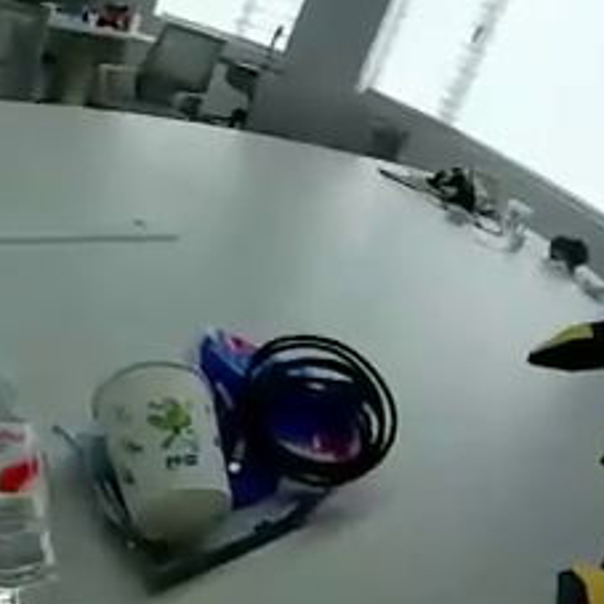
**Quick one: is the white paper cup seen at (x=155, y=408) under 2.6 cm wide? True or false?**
False

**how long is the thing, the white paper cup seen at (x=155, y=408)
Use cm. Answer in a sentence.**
Lengthwise, the white paper cup seen at (x=155, y=408) comes in at around 9.7 cm.

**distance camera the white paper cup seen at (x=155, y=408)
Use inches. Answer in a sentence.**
Along the camera's viewing axis, the white paper cup seen at (x=155, y=408) is 11.2 in out.

